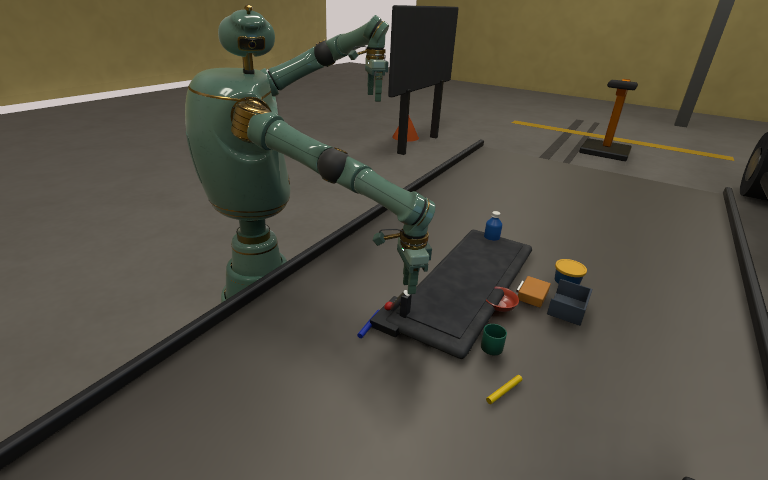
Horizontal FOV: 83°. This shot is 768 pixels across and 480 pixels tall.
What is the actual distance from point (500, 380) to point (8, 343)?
251.8 centimetres

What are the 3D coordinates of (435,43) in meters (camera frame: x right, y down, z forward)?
(0.605, -2.308, 5.143)

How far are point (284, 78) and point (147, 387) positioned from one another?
46.61 inches

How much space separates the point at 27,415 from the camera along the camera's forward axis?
187.4 cm

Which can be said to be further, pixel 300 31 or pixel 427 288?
pixel 300 31

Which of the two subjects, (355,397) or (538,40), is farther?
(538,40)

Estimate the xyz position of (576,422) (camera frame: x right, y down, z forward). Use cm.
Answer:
(40.3, 38.2, 91.7)

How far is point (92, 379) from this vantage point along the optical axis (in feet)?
6.76

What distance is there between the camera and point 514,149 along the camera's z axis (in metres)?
5.62

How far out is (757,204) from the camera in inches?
170.79

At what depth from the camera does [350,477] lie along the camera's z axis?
0.79 m

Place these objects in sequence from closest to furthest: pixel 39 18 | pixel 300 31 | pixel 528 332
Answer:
1. pixel 528 332
2. pixel 39 18
3. pixel 300 31

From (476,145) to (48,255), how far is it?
9.576 feet

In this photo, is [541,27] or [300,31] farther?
[300,31]

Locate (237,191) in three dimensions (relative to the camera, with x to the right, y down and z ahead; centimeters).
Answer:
(-48.1, -15.9, 143.9)

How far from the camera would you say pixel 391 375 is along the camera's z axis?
1008 millimetres

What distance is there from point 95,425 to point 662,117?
9112 mm

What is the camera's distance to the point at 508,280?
132.4cm

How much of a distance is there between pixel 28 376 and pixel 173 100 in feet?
20.26

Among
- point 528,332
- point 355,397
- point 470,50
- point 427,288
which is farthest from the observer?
point 470,50

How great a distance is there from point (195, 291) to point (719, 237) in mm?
2675

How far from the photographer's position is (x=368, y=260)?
4.735ft

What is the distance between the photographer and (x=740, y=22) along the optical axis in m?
7.41
